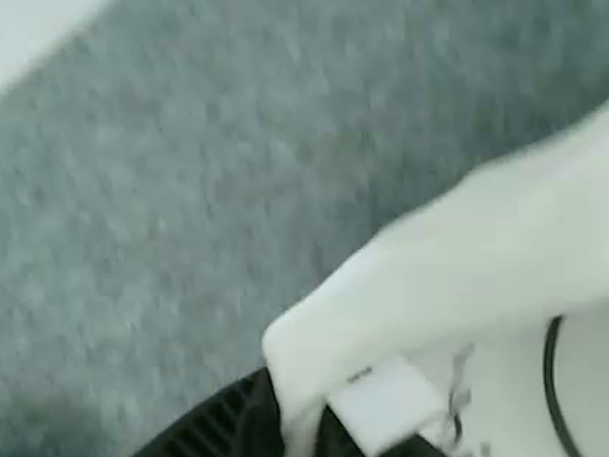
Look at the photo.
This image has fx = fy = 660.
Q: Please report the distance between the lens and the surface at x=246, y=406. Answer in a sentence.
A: The surface at x=246, y=406 lies at roughly 11.5 cm from the camera.
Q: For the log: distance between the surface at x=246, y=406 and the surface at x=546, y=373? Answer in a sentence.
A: The straight-line distance between the surface at x=246, y=406 and the surface at x=546, y=373 is 8.2 cm.
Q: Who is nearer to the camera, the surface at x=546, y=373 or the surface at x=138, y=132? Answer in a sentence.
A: Of the surface at x=546, y=373 and the surface at x=138, y=132, the one in front from the camera's view is the surface at x=546, y=373.
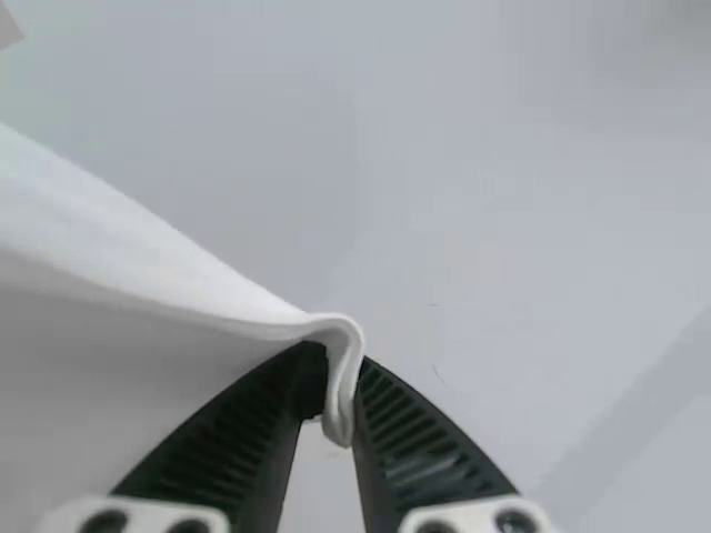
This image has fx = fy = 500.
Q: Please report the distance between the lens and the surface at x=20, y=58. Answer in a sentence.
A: The surface at x=20, y=58 lies at roughly 24.1 cm from the camera.
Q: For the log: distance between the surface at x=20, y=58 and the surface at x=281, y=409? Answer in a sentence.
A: The straight-line distance between the surface at x=20, y=58 and the surface at x=281, y=409 is 24.1 cm.
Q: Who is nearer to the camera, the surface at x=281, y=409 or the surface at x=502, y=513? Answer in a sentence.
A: Of the surface at x=281, y=409 and the surface at x=502, y=513, the one in front from the camera's view is the surface at x=502, y=513.
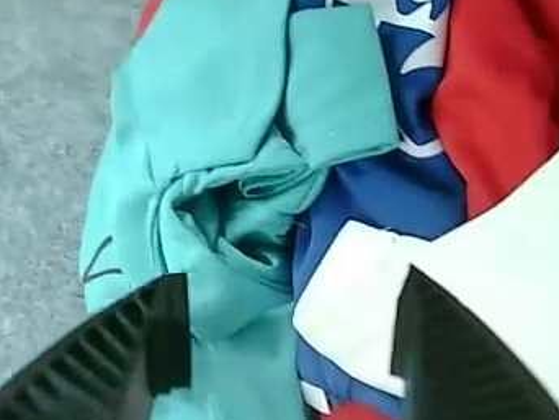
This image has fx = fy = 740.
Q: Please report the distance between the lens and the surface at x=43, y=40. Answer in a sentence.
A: The surface at x=43, y=40 lies at roughly 40.3 cm from the camera.
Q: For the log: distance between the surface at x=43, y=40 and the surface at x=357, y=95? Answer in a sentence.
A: The straight-line distance between the surface at x=43, y=40 and the surface at x=357, y=95 is 21.9 cm.
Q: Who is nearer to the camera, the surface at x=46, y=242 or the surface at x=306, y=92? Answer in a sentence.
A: Of the surface at x=46, y=242 and the surface at x=306, y=92, the one in front from the camera's view is the surface at x=306, y=92.
